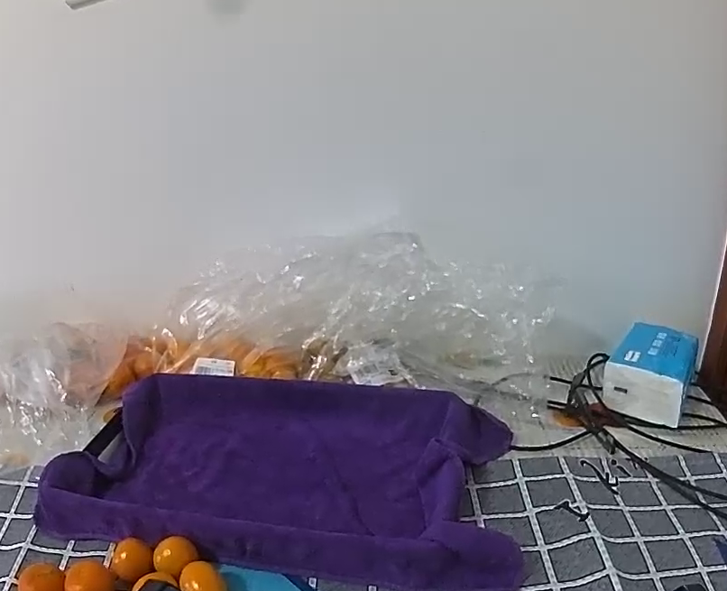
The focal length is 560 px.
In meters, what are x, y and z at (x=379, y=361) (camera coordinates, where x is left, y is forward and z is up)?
(-0.016, 0.563, -0.067)

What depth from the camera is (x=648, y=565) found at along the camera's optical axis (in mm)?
330

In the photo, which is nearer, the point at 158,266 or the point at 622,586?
the point at 622,586

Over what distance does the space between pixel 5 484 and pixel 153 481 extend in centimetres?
16.7

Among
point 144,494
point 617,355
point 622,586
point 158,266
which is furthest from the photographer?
point 158,266

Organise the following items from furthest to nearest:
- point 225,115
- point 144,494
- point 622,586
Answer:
point 225,115 > point 144,494 > point 622,586

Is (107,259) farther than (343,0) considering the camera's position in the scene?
Yes

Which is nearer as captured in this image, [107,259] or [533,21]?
[533,21]

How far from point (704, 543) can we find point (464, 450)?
21.3cm

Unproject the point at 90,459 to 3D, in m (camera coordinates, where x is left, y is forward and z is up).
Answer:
(0.245, 0.435, -0.131)

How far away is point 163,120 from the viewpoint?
2.024ft

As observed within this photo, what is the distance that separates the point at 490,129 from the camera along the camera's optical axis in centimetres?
60.1

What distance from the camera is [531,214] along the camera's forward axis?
627mm

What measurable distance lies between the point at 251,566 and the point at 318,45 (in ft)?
1.721

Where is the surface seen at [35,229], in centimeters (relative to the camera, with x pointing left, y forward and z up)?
(44.5, 66.6, 11.4)

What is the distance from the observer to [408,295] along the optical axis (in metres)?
0.595

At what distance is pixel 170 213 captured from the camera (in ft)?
2.144

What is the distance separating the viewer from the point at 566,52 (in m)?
0.564

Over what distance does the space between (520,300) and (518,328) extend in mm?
37

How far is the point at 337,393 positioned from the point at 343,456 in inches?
2.78

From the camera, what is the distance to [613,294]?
2.121 ft

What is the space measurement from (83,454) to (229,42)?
0.459m

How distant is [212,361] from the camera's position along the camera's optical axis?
0.595 metres
